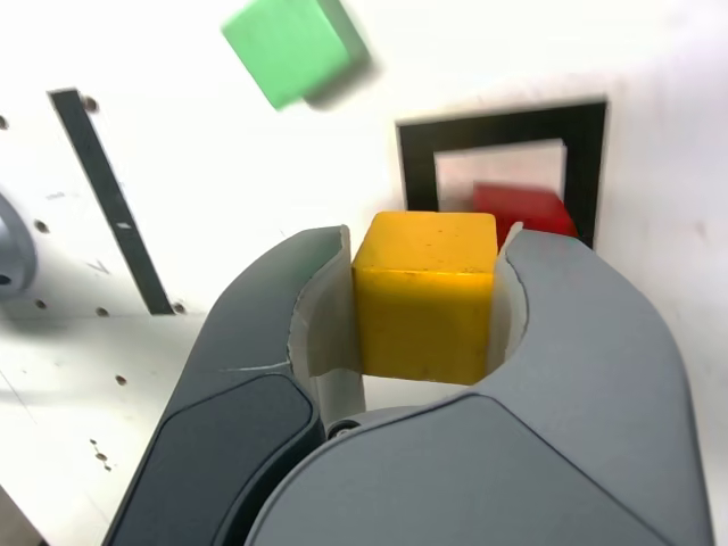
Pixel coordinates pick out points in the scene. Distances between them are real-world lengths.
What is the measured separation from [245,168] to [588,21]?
0.589 feet

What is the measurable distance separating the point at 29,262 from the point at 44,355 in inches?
3.79

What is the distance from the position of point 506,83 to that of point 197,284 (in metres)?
0.219

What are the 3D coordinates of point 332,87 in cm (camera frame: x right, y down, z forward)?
(-1.4, -9.2, 21.9)

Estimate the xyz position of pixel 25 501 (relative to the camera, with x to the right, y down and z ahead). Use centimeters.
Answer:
(-37.0, 25.1, 48.7)

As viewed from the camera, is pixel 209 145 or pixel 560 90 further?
pixel 209 145

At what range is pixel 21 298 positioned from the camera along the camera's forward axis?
12.98 inches

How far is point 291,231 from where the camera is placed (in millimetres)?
262

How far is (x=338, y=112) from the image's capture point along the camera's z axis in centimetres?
22.4

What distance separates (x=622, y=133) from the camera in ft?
0.677

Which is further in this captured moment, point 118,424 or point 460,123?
point 118,424

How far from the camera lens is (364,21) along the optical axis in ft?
0.662

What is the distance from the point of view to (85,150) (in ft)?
0.850

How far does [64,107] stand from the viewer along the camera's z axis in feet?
0.813

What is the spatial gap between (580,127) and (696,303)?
121 millimetres

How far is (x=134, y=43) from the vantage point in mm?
224

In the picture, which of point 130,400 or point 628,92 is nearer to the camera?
point 628,92

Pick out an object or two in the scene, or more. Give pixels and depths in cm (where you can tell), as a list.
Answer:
- yellow cube (427,296)
- green cube (291,48): 17.5 cm
- red cube (526,212): 20.0 cm
